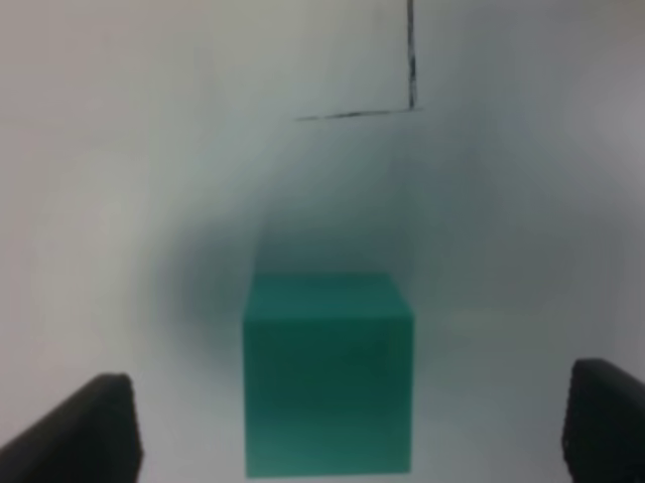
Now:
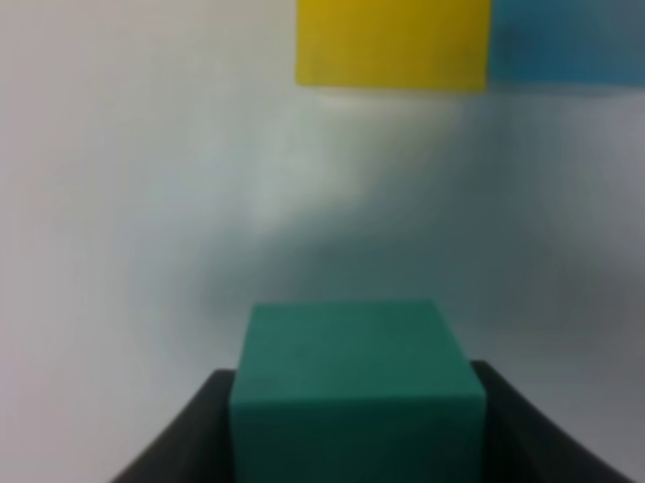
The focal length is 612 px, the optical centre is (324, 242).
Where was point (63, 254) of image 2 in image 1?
out of view
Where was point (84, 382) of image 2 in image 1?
out of view
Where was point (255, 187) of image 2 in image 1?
out of view
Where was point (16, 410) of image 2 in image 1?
out of view
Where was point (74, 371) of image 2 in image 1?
out of view
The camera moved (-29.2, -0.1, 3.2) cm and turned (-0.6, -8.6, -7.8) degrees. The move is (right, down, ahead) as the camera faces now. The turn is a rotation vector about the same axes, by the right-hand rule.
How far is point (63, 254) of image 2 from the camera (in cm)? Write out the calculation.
Match in image 1: out of view, so can't triangulate
Depth ~ 18.2 cm
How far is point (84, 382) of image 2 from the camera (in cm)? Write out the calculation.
Match in image 1: out of view, so can't triangulate
Depth ~ 18.7 cm
